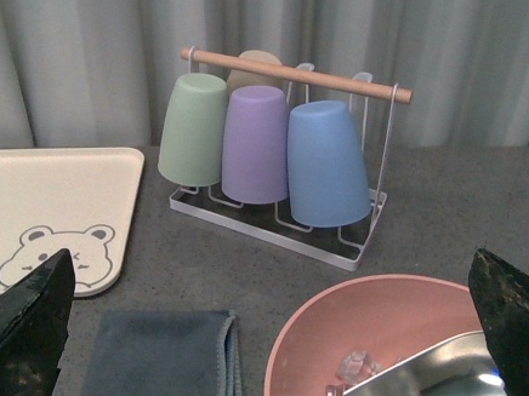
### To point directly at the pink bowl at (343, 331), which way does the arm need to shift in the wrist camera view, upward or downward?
down

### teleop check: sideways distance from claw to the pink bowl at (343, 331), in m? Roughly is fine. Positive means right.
+0.08

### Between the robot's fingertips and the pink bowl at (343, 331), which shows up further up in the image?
the robot's fingertips

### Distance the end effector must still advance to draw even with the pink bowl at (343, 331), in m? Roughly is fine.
0.16

